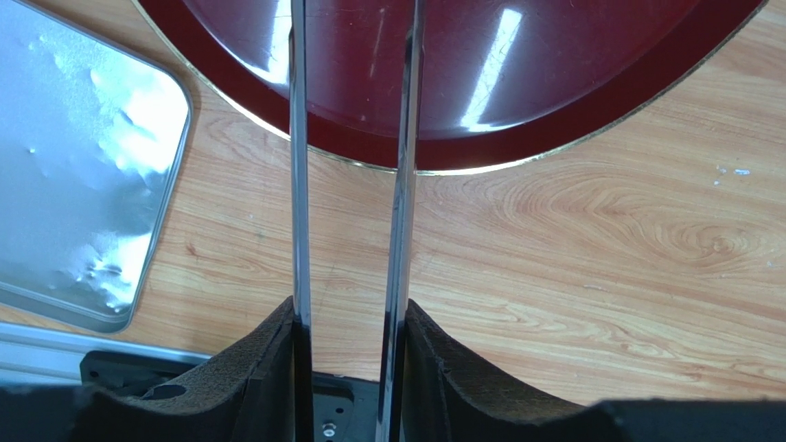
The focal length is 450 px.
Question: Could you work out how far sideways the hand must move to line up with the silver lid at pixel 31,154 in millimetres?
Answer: 178 to the left

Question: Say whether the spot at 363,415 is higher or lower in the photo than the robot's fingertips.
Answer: lower

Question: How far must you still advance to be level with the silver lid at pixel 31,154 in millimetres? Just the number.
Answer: 114

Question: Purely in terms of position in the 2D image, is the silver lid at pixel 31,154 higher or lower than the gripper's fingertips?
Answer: higher

